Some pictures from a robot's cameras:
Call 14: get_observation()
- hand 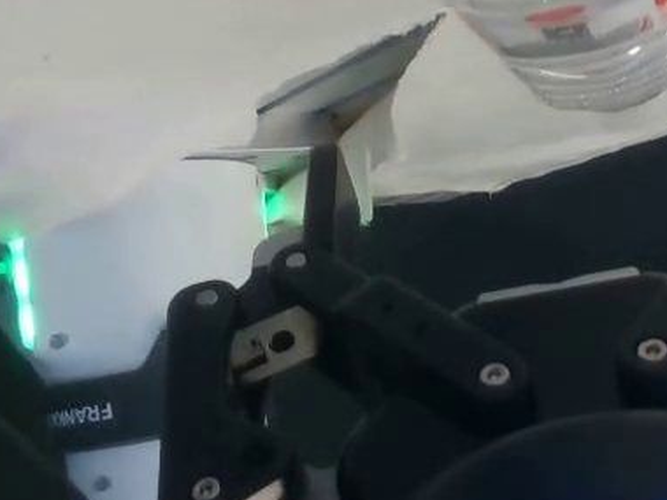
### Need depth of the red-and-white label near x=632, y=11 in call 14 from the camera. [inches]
Somewhere near 10.1 inches.

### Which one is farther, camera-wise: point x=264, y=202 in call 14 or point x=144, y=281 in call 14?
I think point x=264, y=202 in call 14.

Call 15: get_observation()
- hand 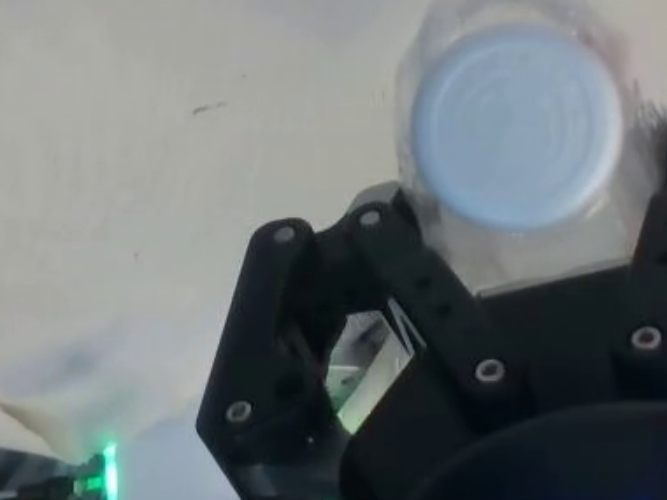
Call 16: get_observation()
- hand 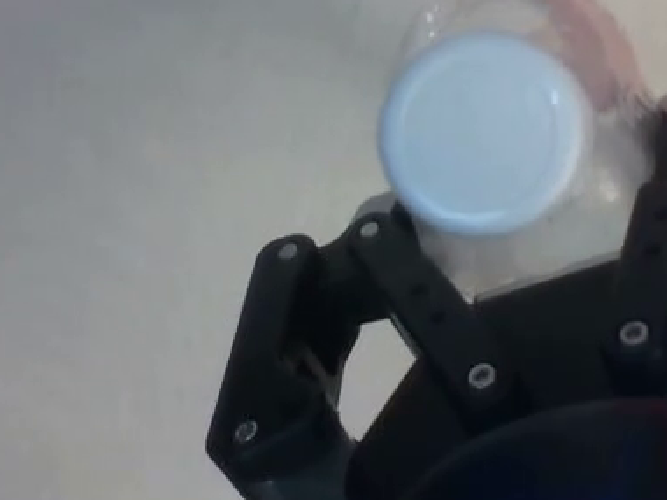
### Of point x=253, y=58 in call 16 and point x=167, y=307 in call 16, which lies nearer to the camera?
Point x=253, y=58 in call 16 is nearer the lens.

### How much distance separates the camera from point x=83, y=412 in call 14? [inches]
Approximately 21.9 inches.

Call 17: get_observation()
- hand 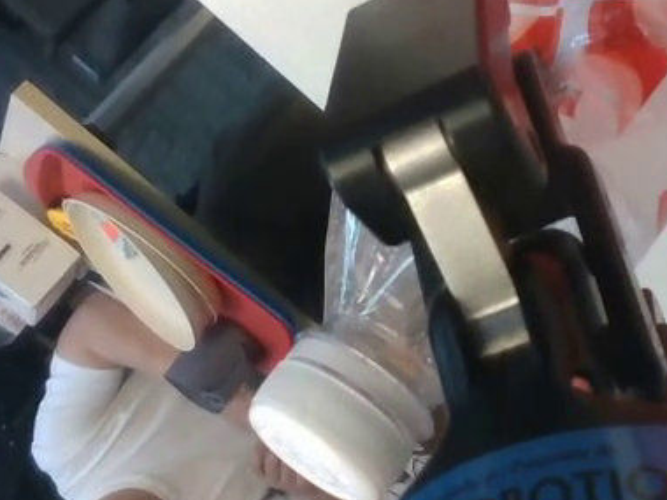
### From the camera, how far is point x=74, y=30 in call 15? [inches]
Close to 16.1 inches.

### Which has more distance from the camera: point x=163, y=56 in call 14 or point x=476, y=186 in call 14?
That's point x=476, y=186 in call 14.

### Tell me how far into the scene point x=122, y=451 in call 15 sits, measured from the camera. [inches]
26.2 inches.

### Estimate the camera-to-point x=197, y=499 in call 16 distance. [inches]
I'd estimate 25.0 inches.

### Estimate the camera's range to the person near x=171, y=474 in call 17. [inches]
70.6 inches from the camera.

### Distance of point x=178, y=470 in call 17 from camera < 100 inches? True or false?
true

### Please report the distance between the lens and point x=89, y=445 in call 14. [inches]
22.0 inches.

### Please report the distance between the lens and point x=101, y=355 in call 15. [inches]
24.8 inches, roughly.

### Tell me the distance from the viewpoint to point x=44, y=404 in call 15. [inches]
Somewhere near 26.0 inches.

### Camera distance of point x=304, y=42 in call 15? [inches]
Maybe 17.1 inches.

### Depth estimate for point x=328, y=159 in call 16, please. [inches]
18.2 inches.

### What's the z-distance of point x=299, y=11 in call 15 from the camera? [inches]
16.5 inches.

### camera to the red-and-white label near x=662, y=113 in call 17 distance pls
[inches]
It's roughly 9.0 inches from the lens.

